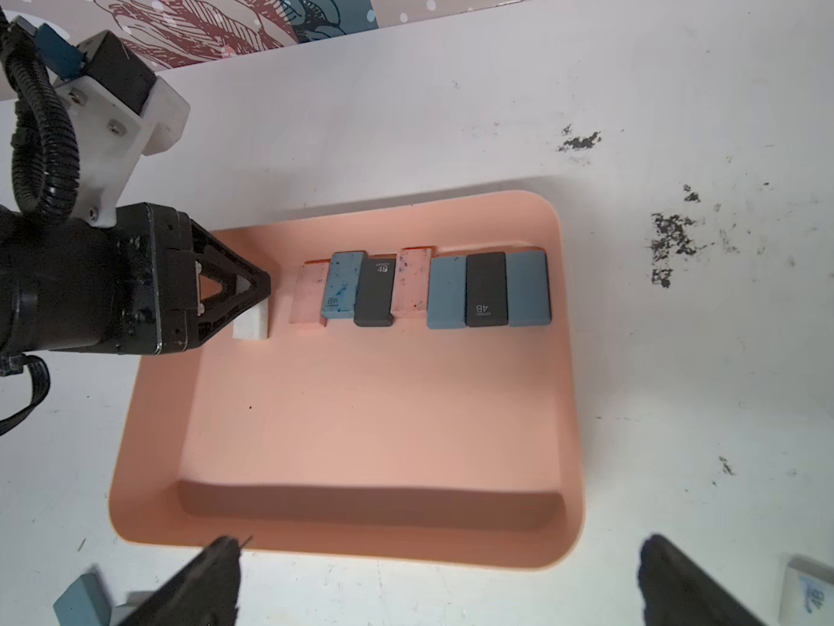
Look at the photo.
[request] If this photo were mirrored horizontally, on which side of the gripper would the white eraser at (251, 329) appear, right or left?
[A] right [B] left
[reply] A
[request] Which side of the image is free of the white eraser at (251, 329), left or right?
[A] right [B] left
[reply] A
